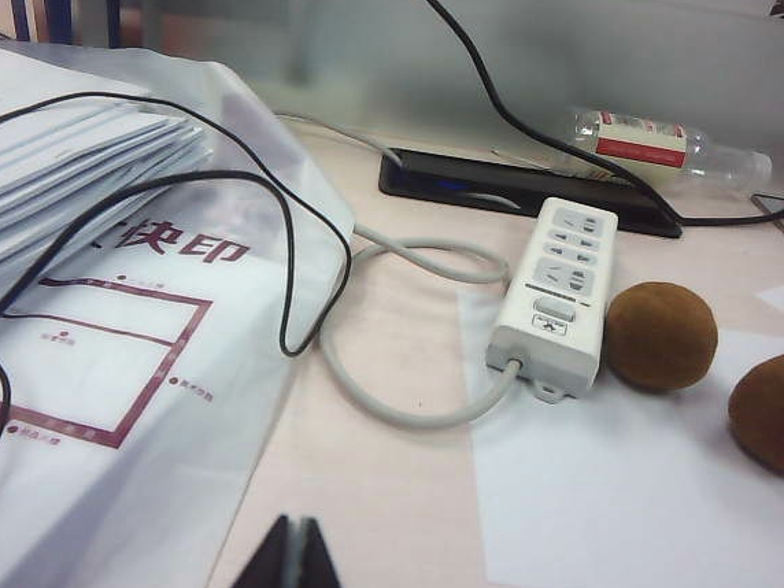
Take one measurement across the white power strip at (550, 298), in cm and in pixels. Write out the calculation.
True size: about 5.4 cm
Opposite edges: (510, 287), (604, 314)
Apparent size = sqrt((604 - 510)^2 + (314 - 287)^2) = 98 px
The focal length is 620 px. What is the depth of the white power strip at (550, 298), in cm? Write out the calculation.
Distance from the camera = focal length * true size / apparent size = 620 * 5.4 / 98 = 34.2 cm
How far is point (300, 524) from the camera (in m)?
0.26
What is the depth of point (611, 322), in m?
0.35
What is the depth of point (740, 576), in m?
0.26
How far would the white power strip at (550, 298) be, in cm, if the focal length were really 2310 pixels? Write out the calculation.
Distance from the camera = focal length * true size / apparent size = 2310 * 5.4 / 98 = 127.3 cm
